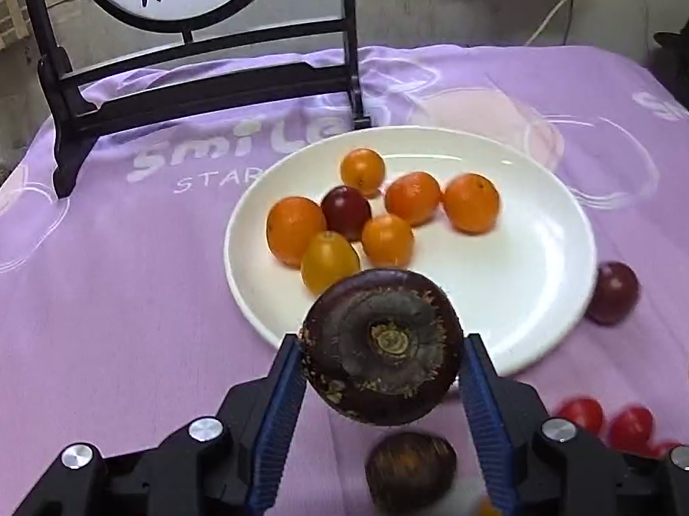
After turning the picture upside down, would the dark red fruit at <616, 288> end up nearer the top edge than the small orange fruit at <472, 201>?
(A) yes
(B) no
(A) yes

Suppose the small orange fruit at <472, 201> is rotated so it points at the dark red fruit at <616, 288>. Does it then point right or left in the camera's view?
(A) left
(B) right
(B) right

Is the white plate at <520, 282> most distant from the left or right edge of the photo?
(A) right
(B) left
(B) left

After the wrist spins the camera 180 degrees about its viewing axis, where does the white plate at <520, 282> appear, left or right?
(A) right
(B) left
(B) left

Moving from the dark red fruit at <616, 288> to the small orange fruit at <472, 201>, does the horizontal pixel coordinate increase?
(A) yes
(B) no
(B) no

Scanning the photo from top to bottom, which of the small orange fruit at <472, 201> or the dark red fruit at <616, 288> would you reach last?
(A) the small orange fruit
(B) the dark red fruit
(B) the dark red fruit

